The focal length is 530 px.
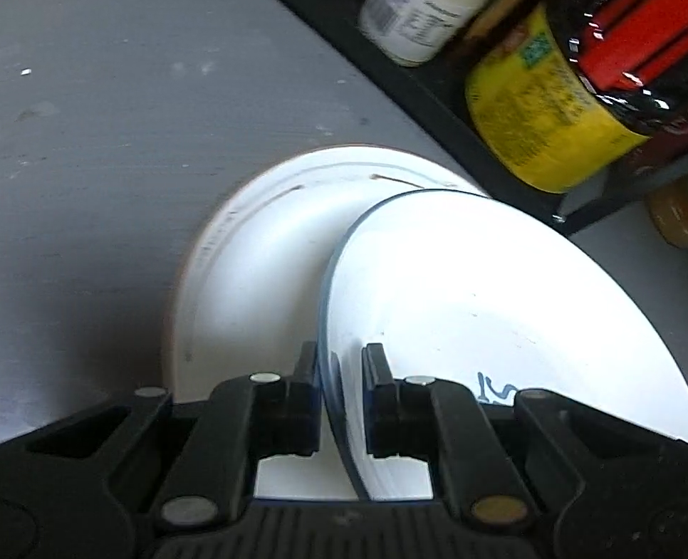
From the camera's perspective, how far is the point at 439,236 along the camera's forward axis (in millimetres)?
198

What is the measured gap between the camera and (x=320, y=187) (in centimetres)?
22.5

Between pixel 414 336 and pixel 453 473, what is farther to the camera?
pixel 414 336

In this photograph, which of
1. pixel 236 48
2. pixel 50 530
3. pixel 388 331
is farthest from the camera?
pixel 236 48

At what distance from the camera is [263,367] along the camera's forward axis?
0.194 m

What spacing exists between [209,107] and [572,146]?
0.190 m

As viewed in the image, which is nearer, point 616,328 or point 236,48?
point 616,328

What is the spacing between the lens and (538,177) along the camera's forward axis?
283mm

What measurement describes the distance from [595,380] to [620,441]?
0.477 feet

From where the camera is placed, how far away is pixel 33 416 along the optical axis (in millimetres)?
179

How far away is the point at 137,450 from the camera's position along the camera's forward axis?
0.077m

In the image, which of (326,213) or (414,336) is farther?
(326,213)

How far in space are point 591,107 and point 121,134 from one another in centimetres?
22.8

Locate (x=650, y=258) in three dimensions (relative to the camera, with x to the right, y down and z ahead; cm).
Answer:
(25.0, -1.2, 37.9)

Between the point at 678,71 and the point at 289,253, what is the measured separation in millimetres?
212

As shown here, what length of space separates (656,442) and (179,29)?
0.277m

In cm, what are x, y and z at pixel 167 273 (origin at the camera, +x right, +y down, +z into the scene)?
(-7.6, -0.2, 21.9)

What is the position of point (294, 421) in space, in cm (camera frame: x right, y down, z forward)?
(-1.0, 2.9, 10.4)

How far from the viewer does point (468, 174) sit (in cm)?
30.9

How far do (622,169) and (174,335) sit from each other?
26.3cm

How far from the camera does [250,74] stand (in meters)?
0.263

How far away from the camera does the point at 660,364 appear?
204mm

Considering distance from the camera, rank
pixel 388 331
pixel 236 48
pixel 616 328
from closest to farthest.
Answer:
pixel 388 331, pixel 616 328, pixel 236 48
